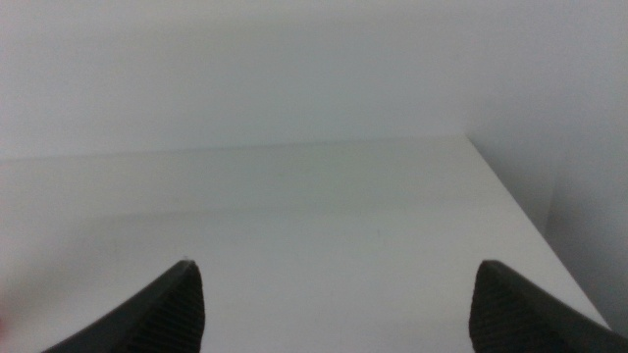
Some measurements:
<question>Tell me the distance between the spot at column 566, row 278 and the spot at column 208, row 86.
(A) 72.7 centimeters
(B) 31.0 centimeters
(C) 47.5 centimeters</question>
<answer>C</answer>
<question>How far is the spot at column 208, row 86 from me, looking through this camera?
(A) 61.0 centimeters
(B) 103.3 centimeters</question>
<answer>A</answer>
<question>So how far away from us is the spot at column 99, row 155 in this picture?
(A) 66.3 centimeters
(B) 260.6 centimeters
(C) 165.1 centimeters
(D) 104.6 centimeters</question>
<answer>A</answer>
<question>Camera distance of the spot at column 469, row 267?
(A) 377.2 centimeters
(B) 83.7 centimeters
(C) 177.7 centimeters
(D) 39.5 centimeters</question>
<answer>D</answer>
